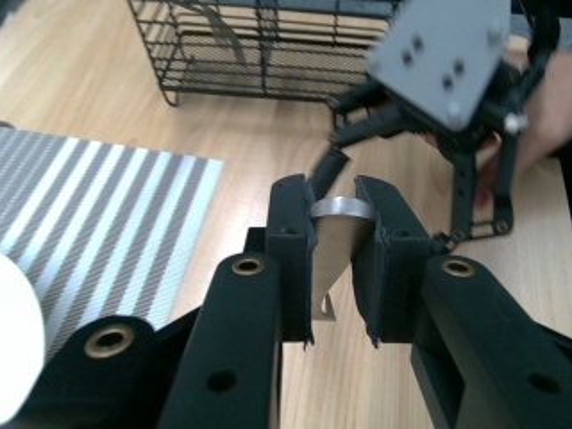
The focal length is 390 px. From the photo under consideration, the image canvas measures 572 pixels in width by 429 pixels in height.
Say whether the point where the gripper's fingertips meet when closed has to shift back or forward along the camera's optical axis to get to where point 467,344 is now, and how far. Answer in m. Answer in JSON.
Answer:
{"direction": "back", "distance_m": 0.051}

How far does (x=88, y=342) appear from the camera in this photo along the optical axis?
0.197ft

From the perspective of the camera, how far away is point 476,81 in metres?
0.168

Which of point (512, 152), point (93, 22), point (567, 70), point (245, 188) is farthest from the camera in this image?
point (93, 22)

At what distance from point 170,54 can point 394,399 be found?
383 mm

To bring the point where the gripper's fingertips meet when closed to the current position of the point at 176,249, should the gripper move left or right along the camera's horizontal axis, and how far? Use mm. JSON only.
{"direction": "left", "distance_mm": 95}

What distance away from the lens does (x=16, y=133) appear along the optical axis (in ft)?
1.220

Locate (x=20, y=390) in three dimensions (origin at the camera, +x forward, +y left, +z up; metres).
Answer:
(0.227, 0.150, -0.100)

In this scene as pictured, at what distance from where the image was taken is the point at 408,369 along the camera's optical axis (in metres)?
0.253

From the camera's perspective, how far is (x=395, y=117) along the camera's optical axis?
23.0cm

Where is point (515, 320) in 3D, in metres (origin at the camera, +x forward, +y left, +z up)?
(0.059, -0.037, -0.017)

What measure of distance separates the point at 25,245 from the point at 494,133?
1.121 ft

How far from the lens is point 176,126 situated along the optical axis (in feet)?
1.211

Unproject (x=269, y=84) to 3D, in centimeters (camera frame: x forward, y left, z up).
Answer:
(38.9, 1.6, 13.0)

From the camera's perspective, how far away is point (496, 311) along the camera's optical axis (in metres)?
0.062

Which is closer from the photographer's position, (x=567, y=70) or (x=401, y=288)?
(x=401, y=288)

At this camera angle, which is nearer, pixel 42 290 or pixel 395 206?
pixel 395 206

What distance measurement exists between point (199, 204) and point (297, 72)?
0.176 m

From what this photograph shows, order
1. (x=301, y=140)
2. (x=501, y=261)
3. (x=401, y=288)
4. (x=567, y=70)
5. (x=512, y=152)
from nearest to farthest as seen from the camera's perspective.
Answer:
1. (x=401, y=288)
2. (x=512, y=152)
3. (x=567, y=70)
4. (x=501, y=261)
5. (x=301, y=140)

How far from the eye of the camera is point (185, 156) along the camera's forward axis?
350 mm

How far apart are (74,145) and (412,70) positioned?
311 millimetres

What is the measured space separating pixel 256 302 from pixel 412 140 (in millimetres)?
319

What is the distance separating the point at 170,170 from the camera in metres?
0.343

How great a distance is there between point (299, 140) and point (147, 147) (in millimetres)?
137

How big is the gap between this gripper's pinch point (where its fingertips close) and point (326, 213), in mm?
15

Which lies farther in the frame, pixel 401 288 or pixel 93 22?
pixel 93 22

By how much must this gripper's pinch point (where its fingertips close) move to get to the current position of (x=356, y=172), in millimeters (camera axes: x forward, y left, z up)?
(229, -52, 32)
